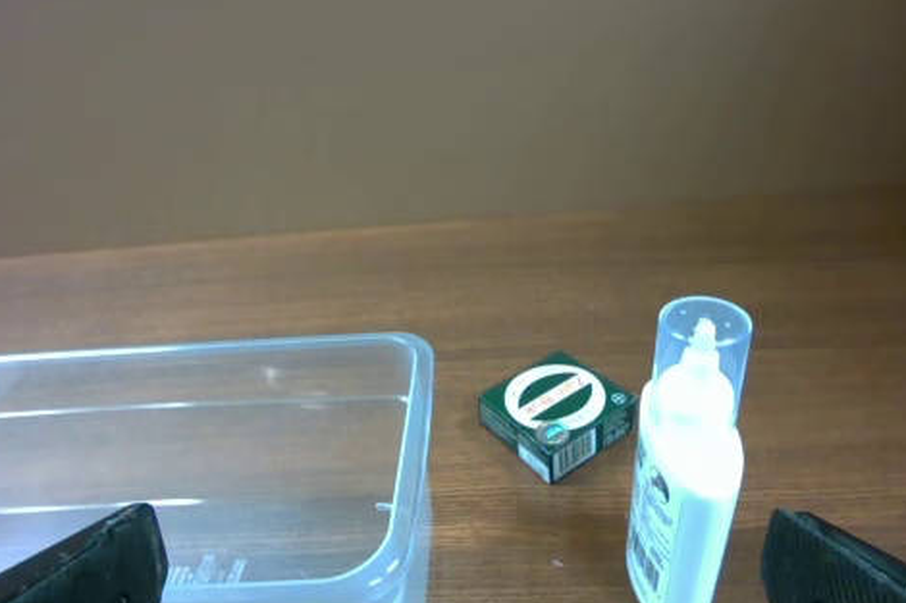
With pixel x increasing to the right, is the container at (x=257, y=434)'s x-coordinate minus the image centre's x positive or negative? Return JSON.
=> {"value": "negative"}
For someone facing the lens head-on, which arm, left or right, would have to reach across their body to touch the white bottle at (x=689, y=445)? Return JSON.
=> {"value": "right"}
